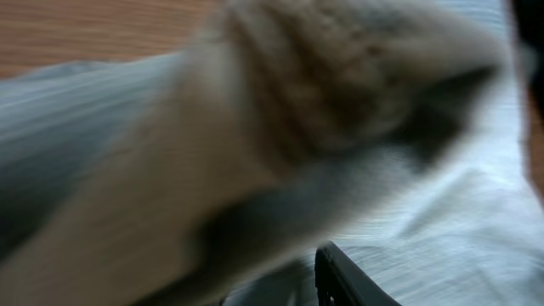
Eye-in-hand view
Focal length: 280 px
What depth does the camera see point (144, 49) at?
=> approximately 0.143 meters
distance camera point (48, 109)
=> approximately 0.137 meters
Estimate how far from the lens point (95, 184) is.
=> approximately 0.132 meters
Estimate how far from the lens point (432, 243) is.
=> approximately 0.191 meters
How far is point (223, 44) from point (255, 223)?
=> approximately 0.112 meters
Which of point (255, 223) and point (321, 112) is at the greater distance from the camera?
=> point (321, 112)
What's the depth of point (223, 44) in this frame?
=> approximately 0.174 meters
